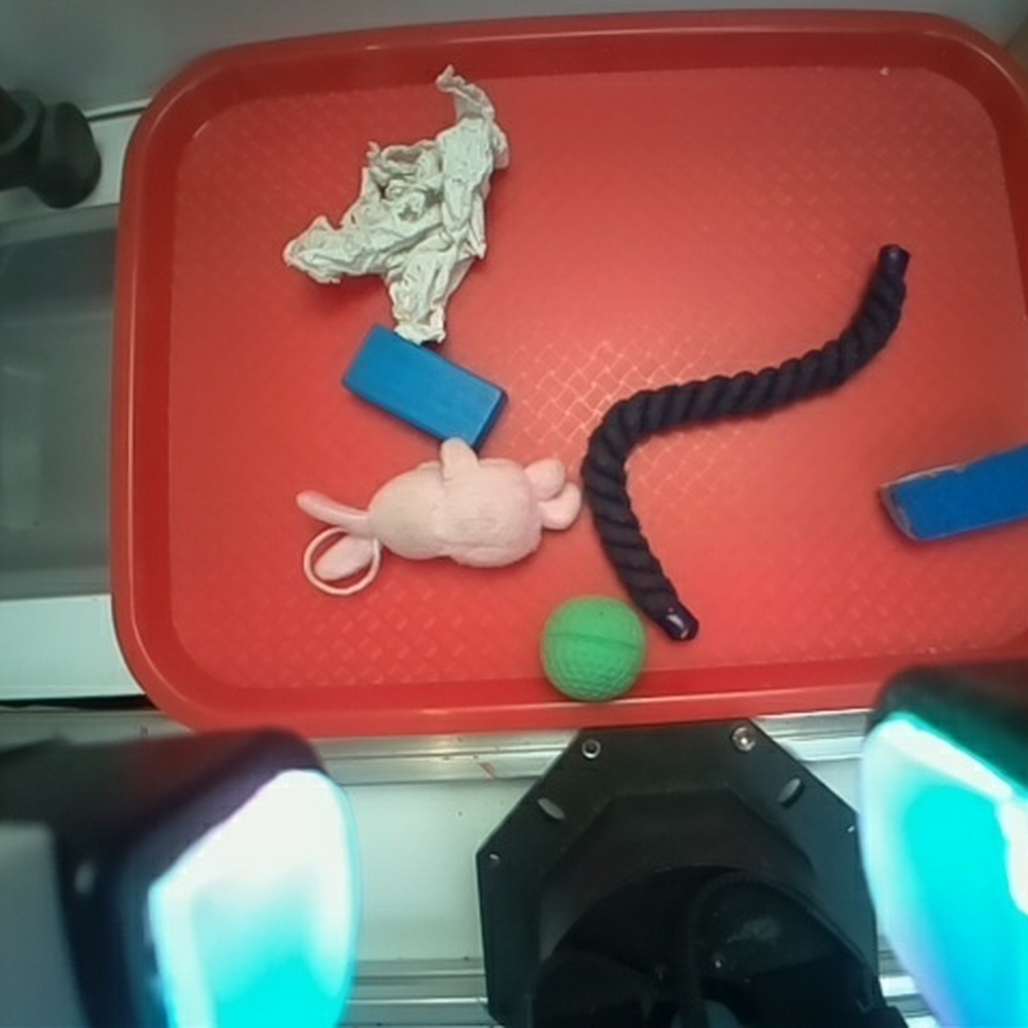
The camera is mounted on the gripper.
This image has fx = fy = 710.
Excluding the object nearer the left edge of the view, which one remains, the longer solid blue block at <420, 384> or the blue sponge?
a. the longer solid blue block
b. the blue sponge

b. the blue sponge

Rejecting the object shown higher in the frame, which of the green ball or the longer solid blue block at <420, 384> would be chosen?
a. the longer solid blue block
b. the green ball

b. the green ball

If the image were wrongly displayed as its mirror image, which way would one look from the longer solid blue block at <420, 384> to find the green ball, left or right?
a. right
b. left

b. left

